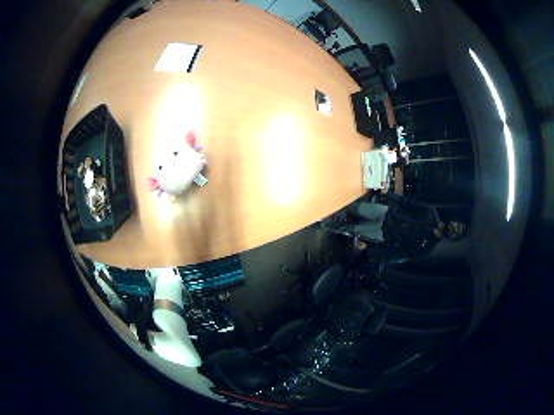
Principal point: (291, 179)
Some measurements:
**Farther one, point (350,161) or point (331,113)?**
point (350,161)

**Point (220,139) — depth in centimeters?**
36.5

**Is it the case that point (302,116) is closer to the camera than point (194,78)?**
no

